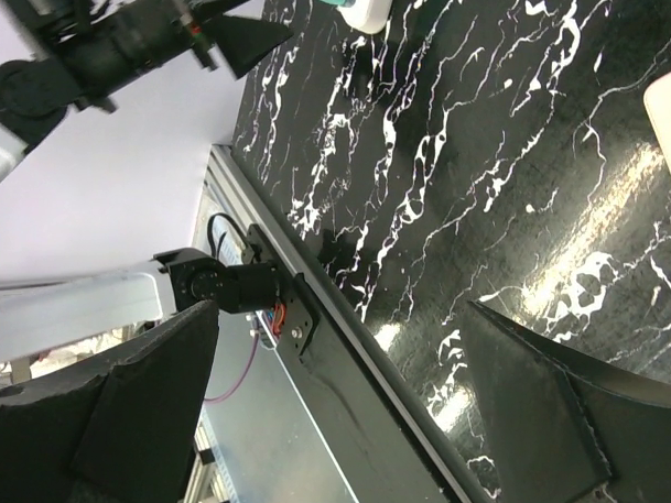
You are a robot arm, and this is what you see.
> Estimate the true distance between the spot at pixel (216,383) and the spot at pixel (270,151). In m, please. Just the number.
0.454
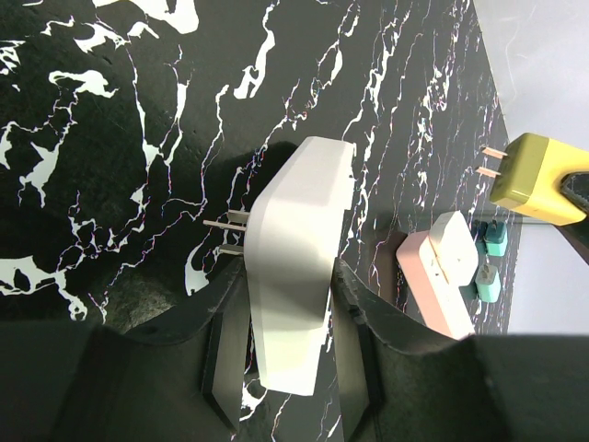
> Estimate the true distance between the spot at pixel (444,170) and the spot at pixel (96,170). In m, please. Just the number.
0.403
